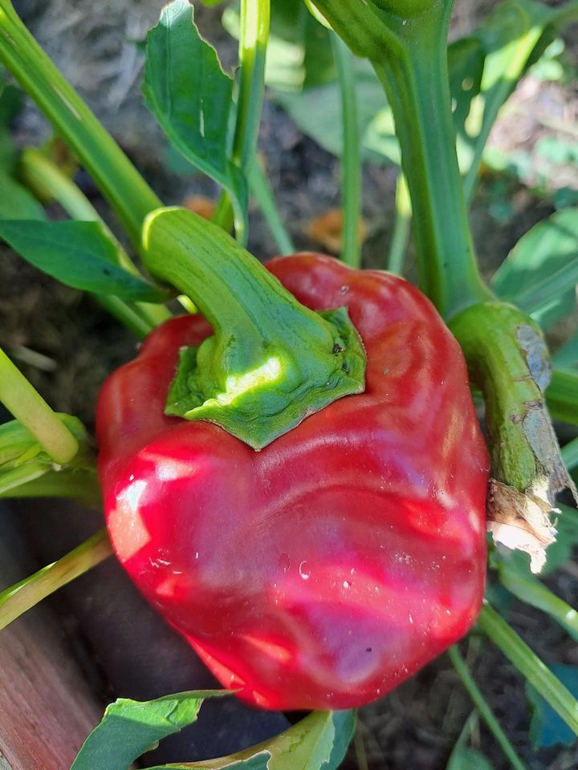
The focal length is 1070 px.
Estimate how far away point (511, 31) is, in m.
0.288
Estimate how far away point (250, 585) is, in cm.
20.4
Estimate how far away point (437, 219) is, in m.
0.247
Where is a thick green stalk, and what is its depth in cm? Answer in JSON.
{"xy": [249, 336], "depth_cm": 21.6}
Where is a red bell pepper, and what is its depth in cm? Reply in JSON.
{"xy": [309, 507], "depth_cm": 20.4}
